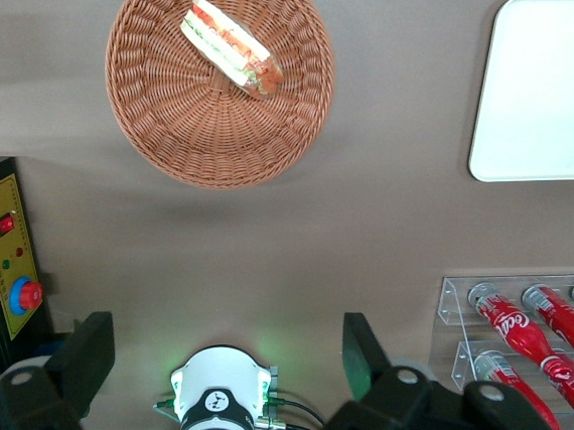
### What's the actual width across the sandwich?
1: 51 millimeters
2: 97 millimeters
1: 51 millimeters

### Find the real distance, not the image one, between the sandwich seen at (234, 48) and the black control box seen at (7, 249).
1: 429 millimeters
2: 625 millimeters
1: 429 millimeters

### what is distance of the round reddish-brown wicker basket to the camera
1: 880 millimeters
2: 1395 millimeters
3: 556 millimeters
3: 556 millimeters

### Need depth of the cream tray from the camera.
1: 567 millimeters
2: 308 millimeters
1: 567 millimeters

